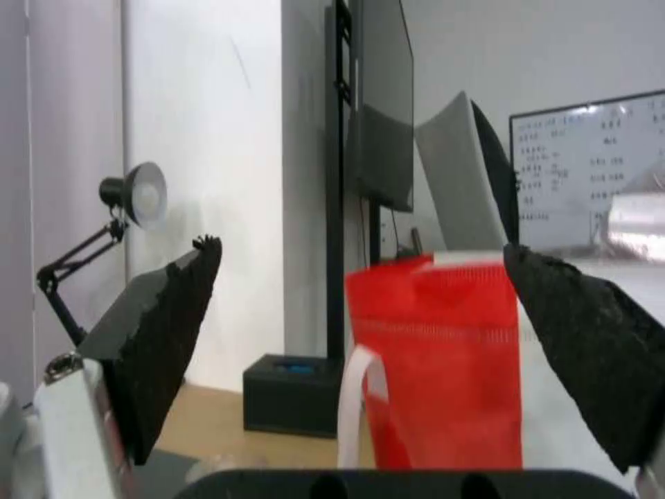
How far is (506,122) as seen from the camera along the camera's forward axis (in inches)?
102.94

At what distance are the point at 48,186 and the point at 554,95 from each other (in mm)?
3014

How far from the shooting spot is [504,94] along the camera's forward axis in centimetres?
261.3

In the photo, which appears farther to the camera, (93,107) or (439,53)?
(439,53)

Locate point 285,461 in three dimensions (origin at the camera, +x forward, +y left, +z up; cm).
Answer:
(61.8, 8.8, -28.9)

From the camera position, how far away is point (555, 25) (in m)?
2.48

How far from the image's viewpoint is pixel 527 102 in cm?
255.4

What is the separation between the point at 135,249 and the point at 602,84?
2987 millimetres

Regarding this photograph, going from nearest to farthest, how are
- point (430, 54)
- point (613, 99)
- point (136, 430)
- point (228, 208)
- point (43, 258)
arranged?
point (136, 430), point (228, 208), point (43, 258), point (613, 99), point (430, 54)

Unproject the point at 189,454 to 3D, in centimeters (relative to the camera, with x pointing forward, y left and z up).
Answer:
(63.2, 27.1, -28.7)

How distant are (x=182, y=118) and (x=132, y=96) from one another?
0.21 m

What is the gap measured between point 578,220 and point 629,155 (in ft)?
1.39

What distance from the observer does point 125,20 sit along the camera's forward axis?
1044 mm

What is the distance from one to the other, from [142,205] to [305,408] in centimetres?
54.1

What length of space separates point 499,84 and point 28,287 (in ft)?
9.76

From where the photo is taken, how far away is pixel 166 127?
100.7 cm

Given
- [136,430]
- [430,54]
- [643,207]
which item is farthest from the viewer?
[430,54]

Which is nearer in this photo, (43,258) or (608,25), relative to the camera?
(43,258)

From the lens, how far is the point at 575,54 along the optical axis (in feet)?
7.97

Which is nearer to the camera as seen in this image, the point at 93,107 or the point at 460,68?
the point at 93,107

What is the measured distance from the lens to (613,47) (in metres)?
2.35

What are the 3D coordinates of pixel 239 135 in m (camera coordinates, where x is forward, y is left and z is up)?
(0.914, 0.256, 0.235)

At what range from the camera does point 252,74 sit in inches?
35.26
